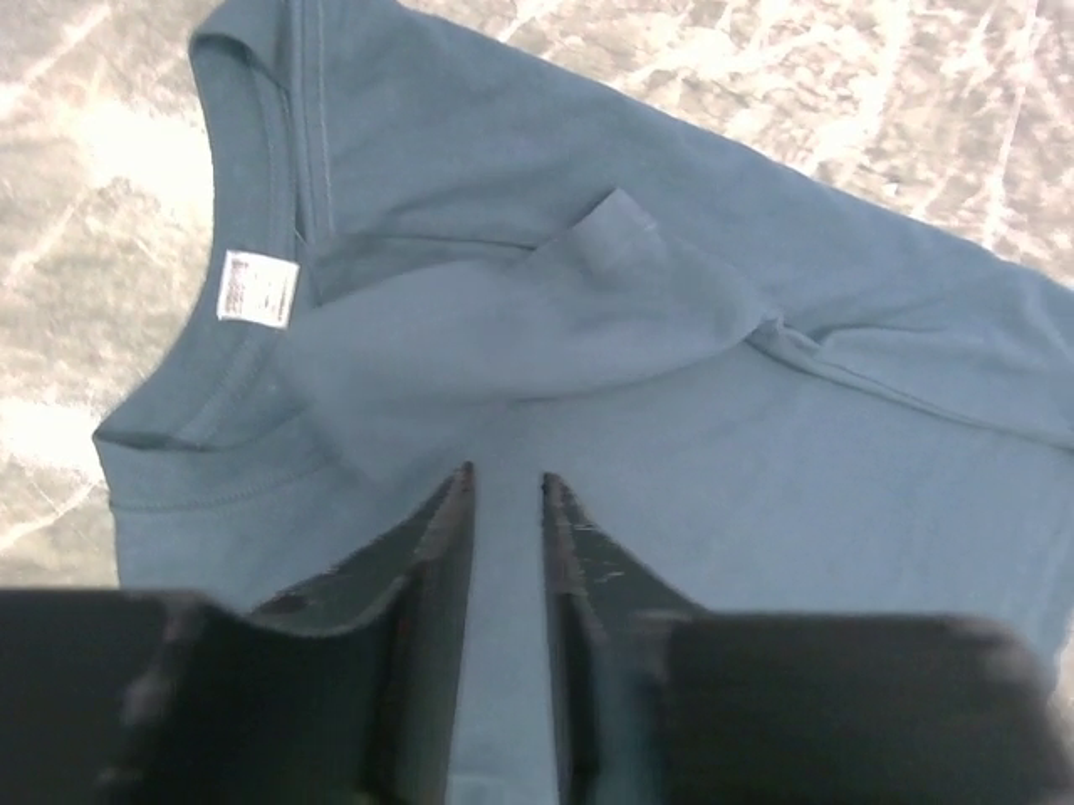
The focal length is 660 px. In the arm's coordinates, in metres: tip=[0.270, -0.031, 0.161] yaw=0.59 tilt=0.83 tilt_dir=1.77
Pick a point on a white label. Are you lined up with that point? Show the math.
White label: at (259, 284)
Where the gripper would land if lowered vertically: (390, 405)
Gap right in the picture: about -0.052 m
Gap up in the picture: about 0.052 m
Picture right, in the arm's axes = (cos(yaw), sin(yaw)) = (cos(0.59), sin(0.59)) = (0.831, 0.556)
Picture up, in the arm's axes = (-sin(yaw), cos(yaw)) = (-0.556, 0.831)
Move = gap right * picture right + gap up * picture up = -0.052 * (0.831, 0.556) + 0.052 * (-0.556, 0.831) = (-0.072, 0.014) m
New position = tip + move = (0.270, -0.031) + (-0.072, 0.014) = (0.198, -0.017) m
Distance to move = sqrt((-0.072)^2 + 0.014^2) = 0.073 m
Lined up (within 0.02 m)? 0.073 >= 0.02, so no
